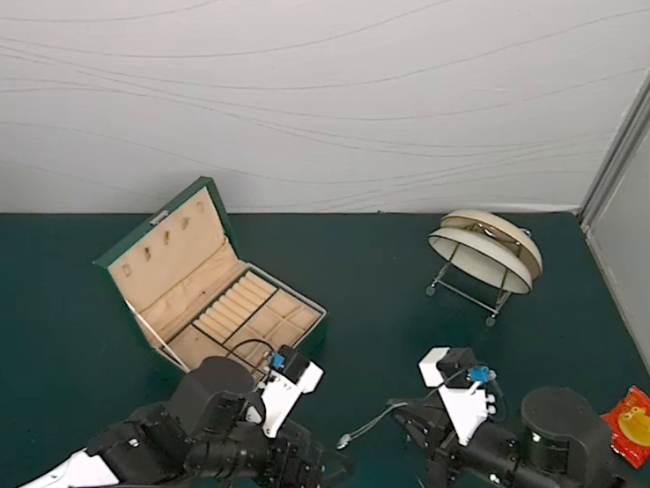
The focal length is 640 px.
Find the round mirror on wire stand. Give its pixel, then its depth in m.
(490, 259), 0.945 m
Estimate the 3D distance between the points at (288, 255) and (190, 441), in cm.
55.0
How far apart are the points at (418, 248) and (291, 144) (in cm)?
29.3
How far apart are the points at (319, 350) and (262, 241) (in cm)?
20.2
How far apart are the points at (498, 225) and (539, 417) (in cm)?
47.0
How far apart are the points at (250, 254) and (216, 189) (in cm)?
13.7
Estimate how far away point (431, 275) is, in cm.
110.3
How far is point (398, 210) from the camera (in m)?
1.262
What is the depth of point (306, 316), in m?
1.041
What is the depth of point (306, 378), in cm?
69.1
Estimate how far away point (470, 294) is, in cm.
108.7
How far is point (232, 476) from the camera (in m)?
0.657
